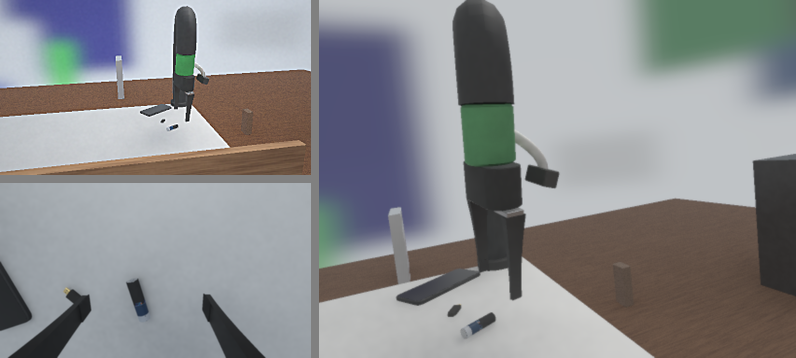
Q1. Estimate the distance from the camera to the plug @ [72, 295]. Reply in plain English.
A1. The depth of the plug @ [72, 295] is 21.7 cm.

Q2. The spot at [63, 200] and the spot at [16, 302]: which of them is farther from the lens? Reply in plain English.
A2. Between the spot at [63, 200] and the spot at [16, 302], the more distant from the lens is the spot at [16, 302].

Q3. From this vantage point, how far off is the battery @ [138, 299]? Reply in plain English.
A3. In camera coordinates, the battery @ [138, 299] has a depth of 19.6 cm.

Q4. Going by depth from the camera, is the spot at [144, 333] the nearer one relative to the spot at [283, 271]?
A4. no

Q5. At what distance from the camera does the spot at [207, 346] appear? Reply in plain English.
A5. Looking through the camera, the spot at [207, 346] is about 21.3 cm away.

Q6. Can you tell me whether the spot at [4, 264] or the spot at [59, 217] is closer to the camera? Reply in plain English.
A6. From the camera's viewpoint, the closer of the spot at [4, 264] and the spot at [59, 217] is the spot at [59, 217].

